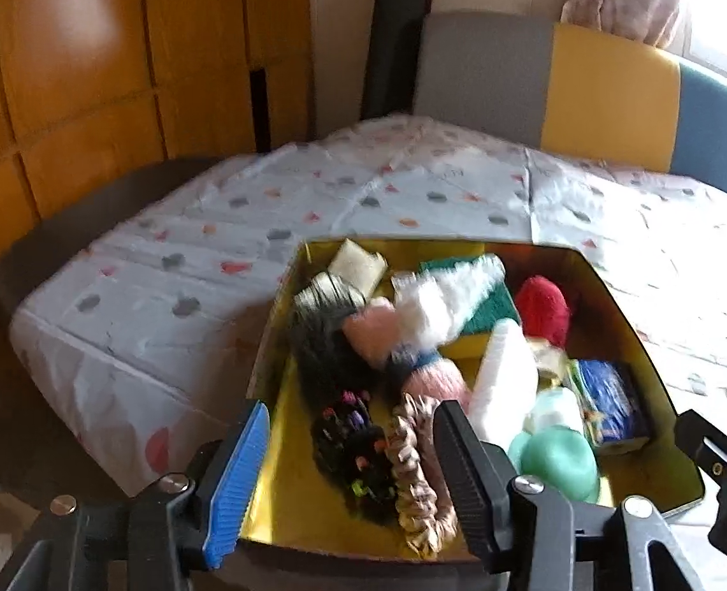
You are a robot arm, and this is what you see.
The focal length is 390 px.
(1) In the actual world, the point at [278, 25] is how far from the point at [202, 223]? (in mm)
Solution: Looks like 1008 mm.
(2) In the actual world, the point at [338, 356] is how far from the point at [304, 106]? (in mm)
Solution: Looks like 1340 mm.
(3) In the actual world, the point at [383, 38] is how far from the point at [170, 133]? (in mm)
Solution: Looks like 697 mm.
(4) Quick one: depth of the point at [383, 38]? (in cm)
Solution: Roughly 102.6 cm from the viewpoint.
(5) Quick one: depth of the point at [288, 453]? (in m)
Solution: Around 0.238 m.
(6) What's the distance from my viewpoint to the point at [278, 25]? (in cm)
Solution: Looks like 108.2 cm.
